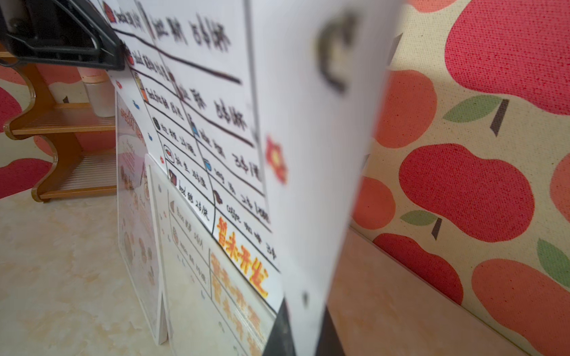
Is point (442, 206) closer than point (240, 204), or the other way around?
point (240, 204)

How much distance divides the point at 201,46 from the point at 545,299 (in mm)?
533

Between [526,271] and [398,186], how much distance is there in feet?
0.716

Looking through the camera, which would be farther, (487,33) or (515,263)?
(515,263)

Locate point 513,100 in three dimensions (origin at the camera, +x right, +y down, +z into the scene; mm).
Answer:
(301, -95, 275)

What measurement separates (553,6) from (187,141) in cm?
39.6

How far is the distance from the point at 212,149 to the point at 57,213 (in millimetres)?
684

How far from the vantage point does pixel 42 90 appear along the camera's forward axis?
59.8 cm

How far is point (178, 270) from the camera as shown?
243 millimetres

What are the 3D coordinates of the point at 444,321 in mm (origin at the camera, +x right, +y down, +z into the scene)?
(277, 231, 382)

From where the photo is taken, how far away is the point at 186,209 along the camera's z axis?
180 millimetres

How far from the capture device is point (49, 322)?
1.314 feet

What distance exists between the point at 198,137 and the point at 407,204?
1.432 feet

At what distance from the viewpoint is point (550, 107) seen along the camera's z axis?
25.3 centimetres

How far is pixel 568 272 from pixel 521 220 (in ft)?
0.268

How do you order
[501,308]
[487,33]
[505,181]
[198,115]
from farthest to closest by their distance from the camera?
[501,308], [505,181], [487,33], [198,115]

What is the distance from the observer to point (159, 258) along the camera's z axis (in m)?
0.279

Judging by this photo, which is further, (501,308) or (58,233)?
(58,233)

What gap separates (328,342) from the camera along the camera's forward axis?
6.9 cm

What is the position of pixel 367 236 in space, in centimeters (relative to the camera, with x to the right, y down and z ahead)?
(20.1, 12.9, 53.9)

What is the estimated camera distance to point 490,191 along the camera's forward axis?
329 millimetres

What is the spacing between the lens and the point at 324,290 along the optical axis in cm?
6.9

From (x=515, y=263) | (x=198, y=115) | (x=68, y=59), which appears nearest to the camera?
(x=198, y=115)
